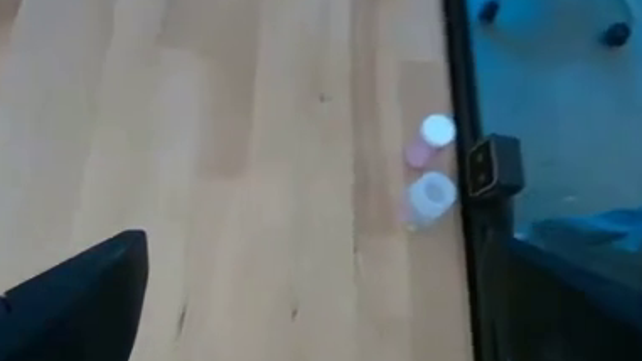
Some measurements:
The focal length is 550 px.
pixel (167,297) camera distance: 42.6 centimeters.
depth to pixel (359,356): 43.5 centimeters.
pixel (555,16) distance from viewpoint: 169.8 centimeters.
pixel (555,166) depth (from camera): 149.8 centimeters.
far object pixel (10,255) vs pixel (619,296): Pixel (10,255).
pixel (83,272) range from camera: 8.2 centimeters.
